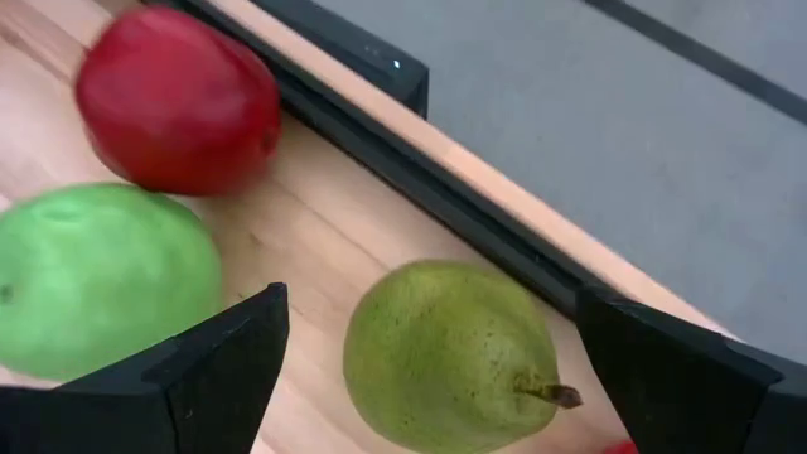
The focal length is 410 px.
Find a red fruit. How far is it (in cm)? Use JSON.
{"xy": [178, 98], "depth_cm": 15.5}
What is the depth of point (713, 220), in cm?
105.5
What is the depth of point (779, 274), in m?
1.014
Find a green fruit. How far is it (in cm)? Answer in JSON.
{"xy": [110, 266], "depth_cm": 13.8}
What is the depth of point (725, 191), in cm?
107.3
